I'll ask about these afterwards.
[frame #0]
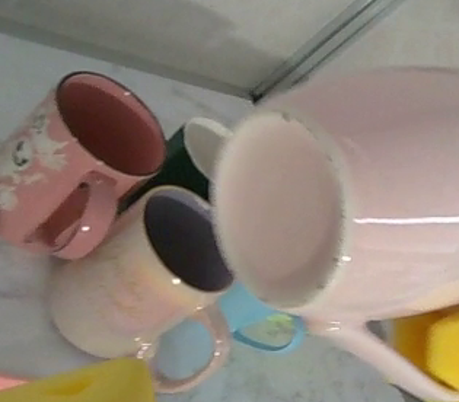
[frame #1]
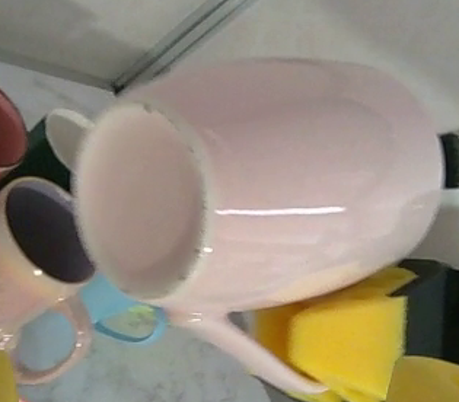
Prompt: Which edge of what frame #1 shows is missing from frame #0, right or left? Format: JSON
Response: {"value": "right"}

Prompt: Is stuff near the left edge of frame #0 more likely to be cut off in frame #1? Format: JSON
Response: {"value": "yes"}

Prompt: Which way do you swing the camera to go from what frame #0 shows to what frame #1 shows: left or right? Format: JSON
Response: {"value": "right"}

